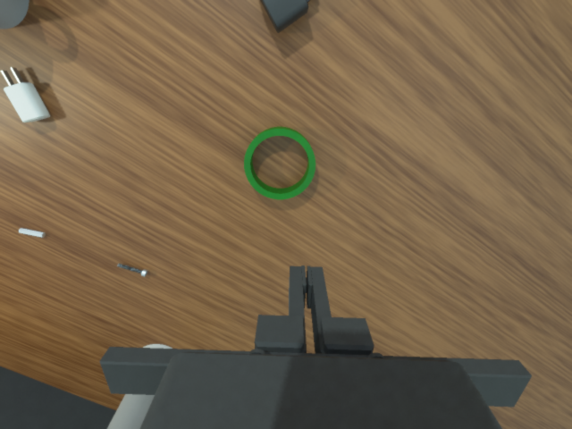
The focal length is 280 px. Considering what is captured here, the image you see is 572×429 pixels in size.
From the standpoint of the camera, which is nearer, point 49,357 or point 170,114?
point 170,114

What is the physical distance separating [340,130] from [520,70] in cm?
22.4

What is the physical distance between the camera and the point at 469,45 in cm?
32.5

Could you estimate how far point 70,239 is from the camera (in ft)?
1.403

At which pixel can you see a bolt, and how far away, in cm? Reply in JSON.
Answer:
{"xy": [132, 269], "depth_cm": 44.0}

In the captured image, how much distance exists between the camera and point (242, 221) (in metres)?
0.415

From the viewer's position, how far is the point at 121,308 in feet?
1.579

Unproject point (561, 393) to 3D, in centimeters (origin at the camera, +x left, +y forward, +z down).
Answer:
(-56.7, 56.9, 36.8)

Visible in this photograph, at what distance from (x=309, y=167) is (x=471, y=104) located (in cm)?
21.9

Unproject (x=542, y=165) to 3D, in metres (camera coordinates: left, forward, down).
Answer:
(-0.353, 0.382, -0.067)

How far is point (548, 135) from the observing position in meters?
0.365

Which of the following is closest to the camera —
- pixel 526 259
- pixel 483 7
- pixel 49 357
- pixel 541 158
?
pixel 483 7

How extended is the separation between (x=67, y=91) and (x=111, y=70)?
2.56 inches

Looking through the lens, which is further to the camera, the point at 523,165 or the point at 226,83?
the point at 523,165

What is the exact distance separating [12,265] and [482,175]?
2.396 ft

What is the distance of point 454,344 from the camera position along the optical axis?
515 mm

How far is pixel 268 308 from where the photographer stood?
481 mm

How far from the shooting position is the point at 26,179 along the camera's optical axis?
38.9 centimetres

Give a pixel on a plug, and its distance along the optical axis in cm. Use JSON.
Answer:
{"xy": [25, 98], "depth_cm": 33.0}
